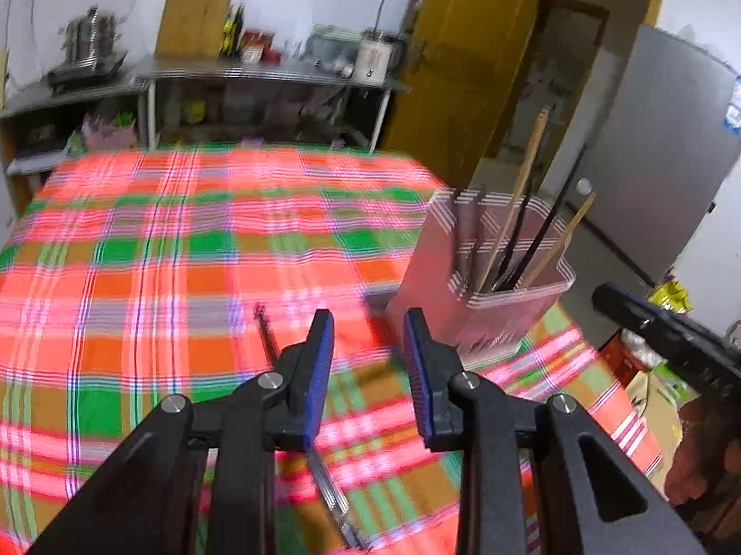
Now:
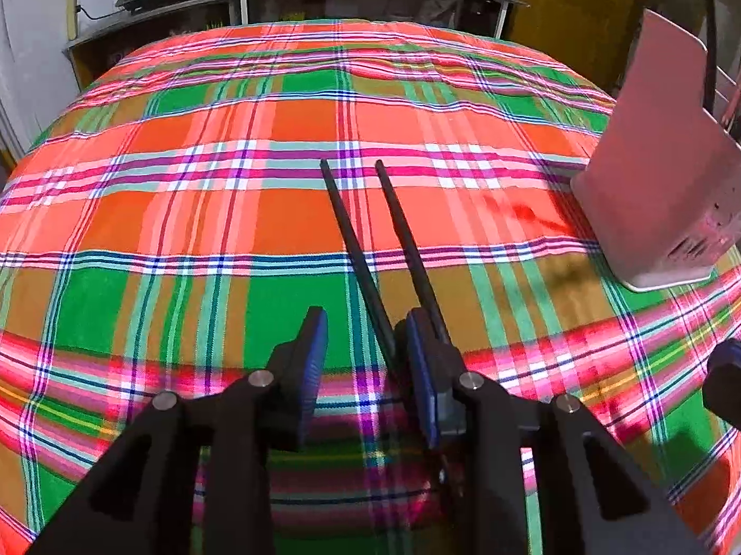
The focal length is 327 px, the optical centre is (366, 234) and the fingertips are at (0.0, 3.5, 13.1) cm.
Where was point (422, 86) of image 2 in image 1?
[285, 239]
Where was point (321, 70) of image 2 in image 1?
[214, 228]
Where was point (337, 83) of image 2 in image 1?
[225, 243]
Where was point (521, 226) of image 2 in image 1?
[342, 348]
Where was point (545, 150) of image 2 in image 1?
[371, 280]
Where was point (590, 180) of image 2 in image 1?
[396, 307]
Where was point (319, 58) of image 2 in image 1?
[213, 210]
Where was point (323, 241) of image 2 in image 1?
[226, 366]
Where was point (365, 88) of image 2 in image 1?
[244, 245]
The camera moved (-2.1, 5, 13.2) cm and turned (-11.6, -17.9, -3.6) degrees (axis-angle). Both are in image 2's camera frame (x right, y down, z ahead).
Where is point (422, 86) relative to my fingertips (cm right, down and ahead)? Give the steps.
In image 1: (285, 239)
Lens distortion: too large to triangulate
Depth ≈ 25.5 cm
Right of the camera ≈ 4.8 cm
Down from the camera ≈ -12.6 cm
From the fingertips = (right, down, depth) - fingertips = (4.8, -12.6, 25.5) - (0.0, 3.5, 13.1) = (4.8, -16.1, 12.4) cm
If I closed now, would that point be between the fingertips? no
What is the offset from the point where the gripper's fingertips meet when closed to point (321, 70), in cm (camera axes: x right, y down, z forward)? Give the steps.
In image 1: (214, 228)
Lens distortion: too large to triangulate
Depth ≈ 25.2 cm
Right of the camera ≈ -3.8 cm
Down from the camera ≈ -14.0 cm
From the fingertips = (right, down, depth) - fingertips = (-3.8, -14.0, 25.2) - (0.0, 3.5, 13.1) = (-3.8, -17.5, 12.1) cm
If I closed now, would that point be between the fingertips? no
